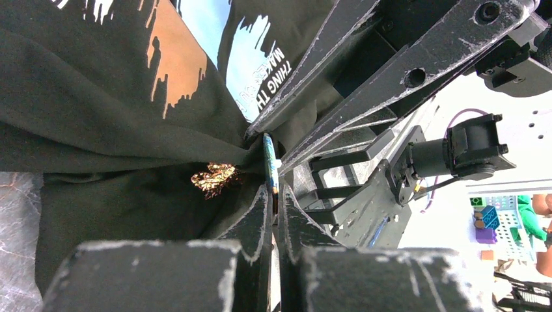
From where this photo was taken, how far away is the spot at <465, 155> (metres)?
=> From the lens, the spot at <465, 155> is about 0.411 metres away.
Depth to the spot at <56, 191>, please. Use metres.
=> Along the camera's viewing axis, the spot at <56, 191> is 0.144 metres out.
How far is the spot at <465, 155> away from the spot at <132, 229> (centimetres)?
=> A string stretched from the spot at <465, 155> to the spot at <132, 229> would measure 43.7 centimetres.
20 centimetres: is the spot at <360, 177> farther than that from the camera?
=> yes
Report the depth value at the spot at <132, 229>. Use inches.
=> Relative to the camera, the spot at <132, 229> sits at a depth of 6.5 inches.
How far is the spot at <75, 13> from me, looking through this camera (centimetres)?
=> The spot at <75, 13> has a depth from the camera of 15.5 centimetres.
